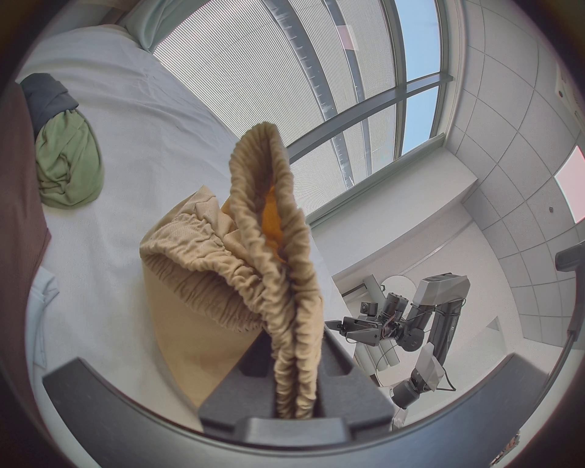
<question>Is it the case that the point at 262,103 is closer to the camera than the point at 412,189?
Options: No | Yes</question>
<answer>Yes</answer>
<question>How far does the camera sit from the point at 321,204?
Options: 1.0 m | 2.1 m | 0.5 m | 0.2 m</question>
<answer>2.1 m</answer>
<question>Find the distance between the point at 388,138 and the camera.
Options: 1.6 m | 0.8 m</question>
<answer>1.6 m</answer>
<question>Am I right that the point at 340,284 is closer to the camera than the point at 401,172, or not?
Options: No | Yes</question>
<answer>No</answer>
